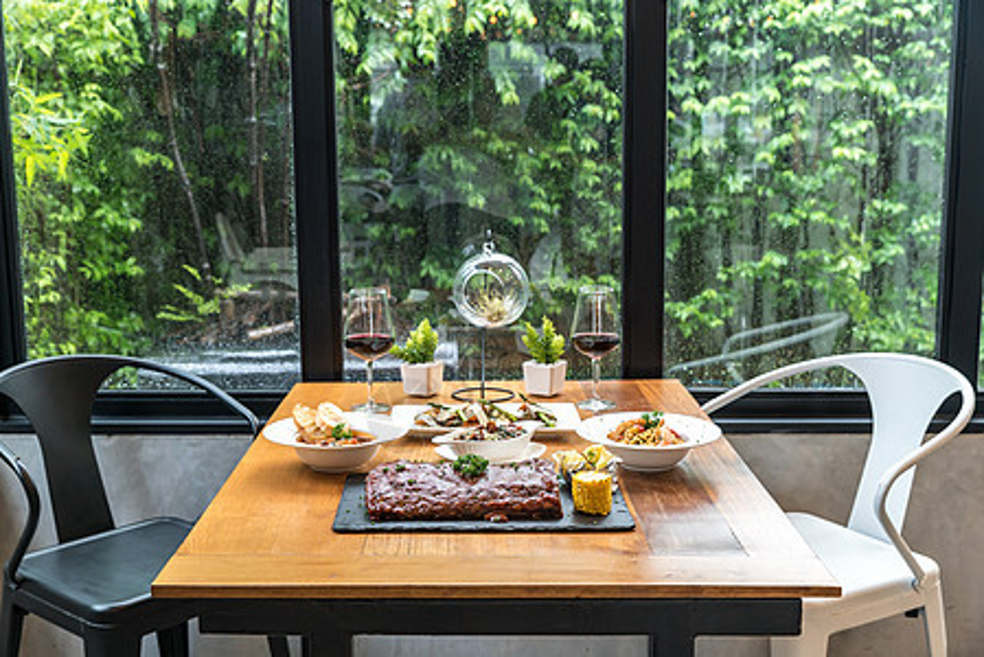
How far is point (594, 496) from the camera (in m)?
1.491
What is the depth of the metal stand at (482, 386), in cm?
228.5
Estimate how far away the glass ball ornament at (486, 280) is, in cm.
230.1
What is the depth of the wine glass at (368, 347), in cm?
205.7
